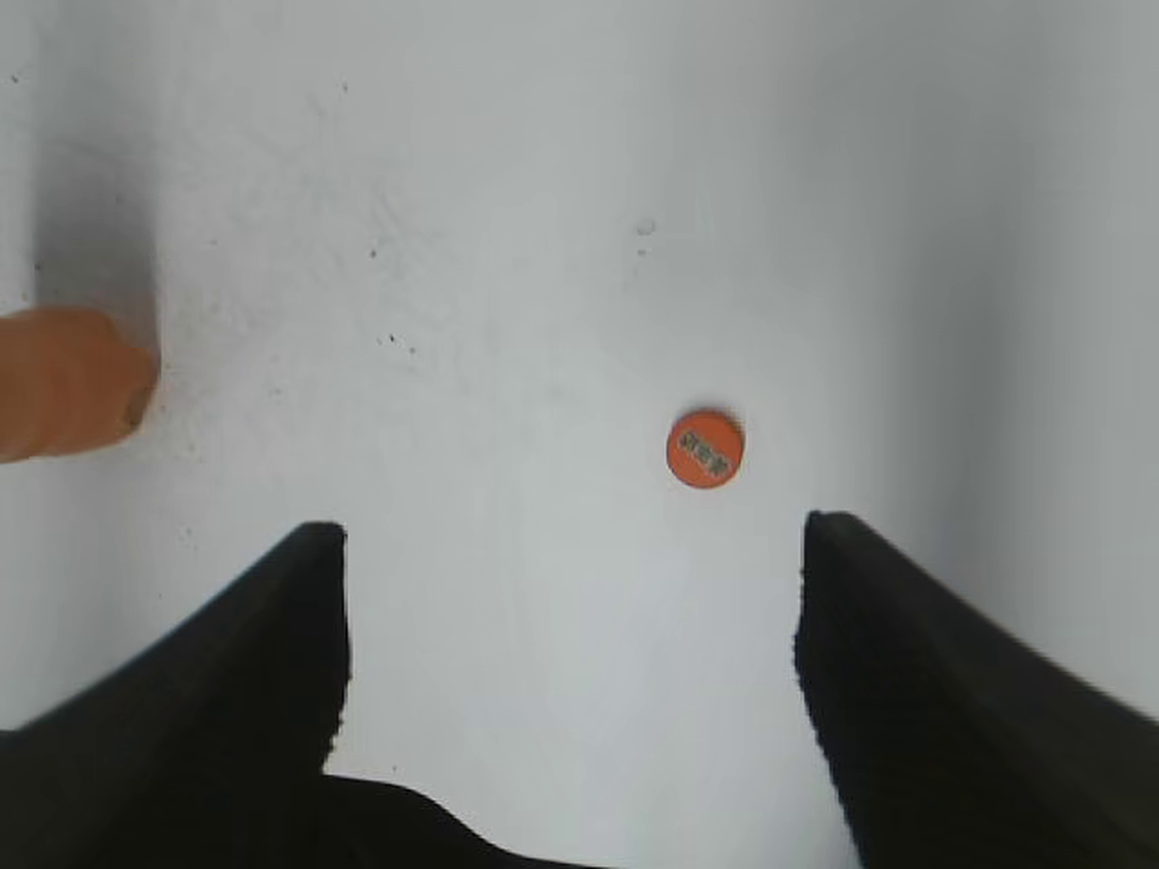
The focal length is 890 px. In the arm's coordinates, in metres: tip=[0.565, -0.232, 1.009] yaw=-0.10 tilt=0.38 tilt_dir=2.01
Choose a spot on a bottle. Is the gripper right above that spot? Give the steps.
Bottle: pixel (75, 381)
Going straight down, the gripper lands at: (680, 406)
Error right in the image: about -0.226 m
Error up in the image: about 0.010 m
Image right, in the arm's axes = (cos(yaw), sin(yaw)) = (cos(-0.10), sin(-0.10)) = (0.995, -0.100)
Image up, in the arm's axes = (-sin(yaw), cos(yaw)) = (0.100, 0.995)
Move = error right * image right + error up * image up = -0.226 * (0.995, -0.100) + 0.010 * (0.100, 0.995) = (-0.224, 0.033) m
Goal = tip + move = (0.565, -0.232) + (-0.224, 0.033) = (0.341, -0.199) m
Length of the move = sqrt((-0.224)^2 + 0.033^2) = 0.226 m
Lined up (within 0.02 m)? 0.226 >= 0.02, so no
